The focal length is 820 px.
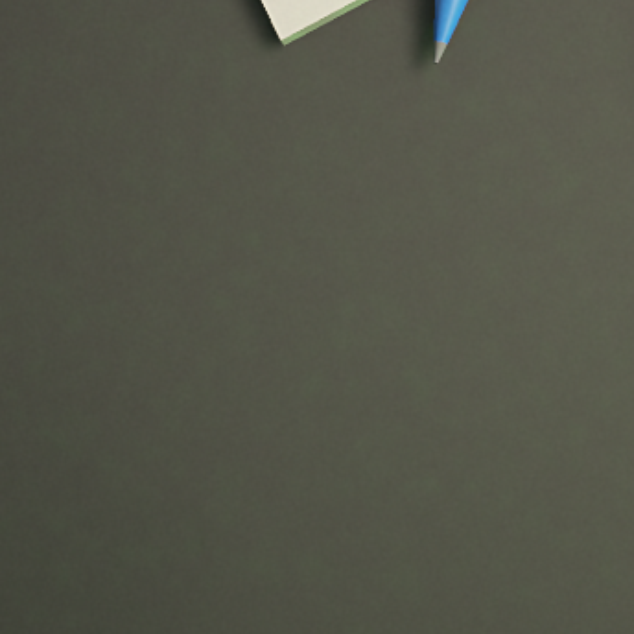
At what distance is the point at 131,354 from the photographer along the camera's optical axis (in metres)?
0.340

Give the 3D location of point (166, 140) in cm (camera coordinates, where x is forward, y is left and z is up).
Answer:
(32.7, 6.1, 7.1)

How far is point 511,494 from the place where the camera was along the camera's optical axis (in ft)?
1.083

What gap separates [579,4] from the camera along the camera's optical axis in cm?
30.3

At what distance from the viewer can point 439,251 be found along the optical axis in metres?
0.321

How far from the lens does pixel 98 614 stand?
35.7 centimetres

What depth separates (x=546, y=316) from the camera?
1.048ft

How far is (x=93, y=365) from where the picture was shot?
0.343 meters

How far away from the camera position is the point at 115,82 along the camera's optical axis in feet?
1.071

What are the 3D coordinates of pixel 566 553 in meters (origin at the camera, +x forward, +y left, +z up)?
(0.331, -0.099, -0.094)

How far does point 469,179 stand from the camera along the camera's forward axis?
0.316 metres

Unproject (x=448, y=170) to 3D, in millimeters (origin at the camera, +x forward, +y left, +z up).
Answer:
(316, -51, 57)
